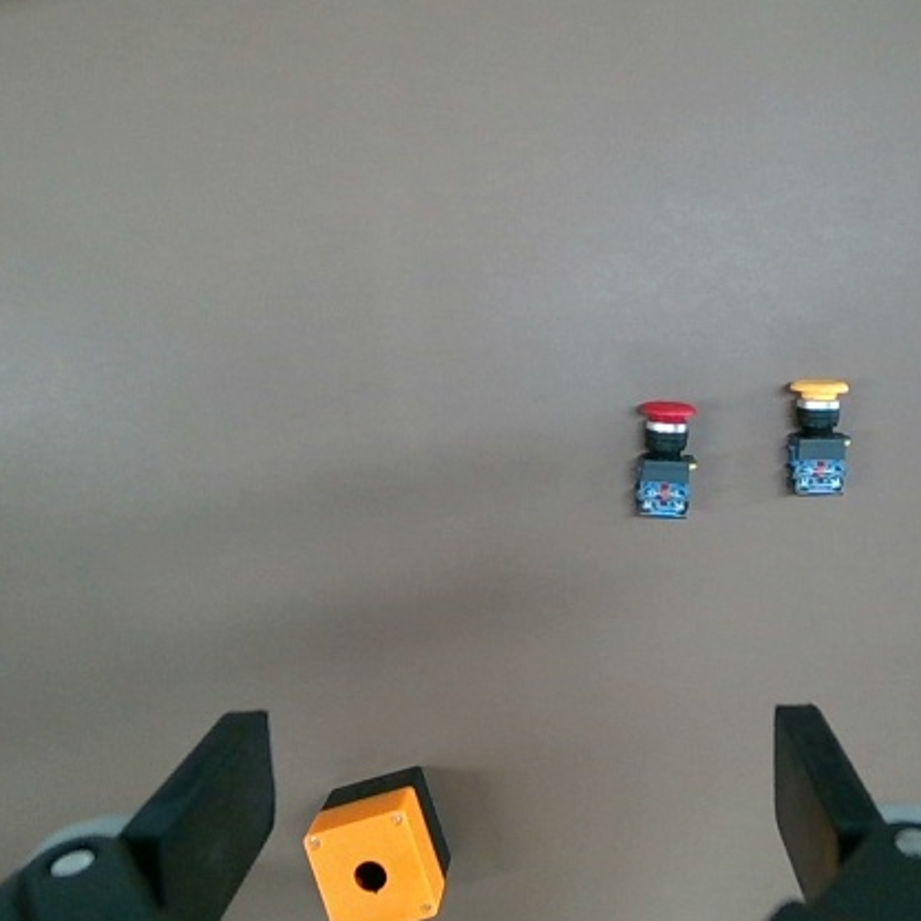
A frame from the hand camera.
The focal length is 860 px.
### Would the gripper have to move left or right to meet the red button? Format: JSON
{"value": "right"}

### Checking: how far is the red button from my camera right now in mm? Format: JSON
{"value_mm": 580}

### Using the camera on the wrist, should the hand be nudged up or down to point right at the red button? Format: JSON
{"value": "up"}

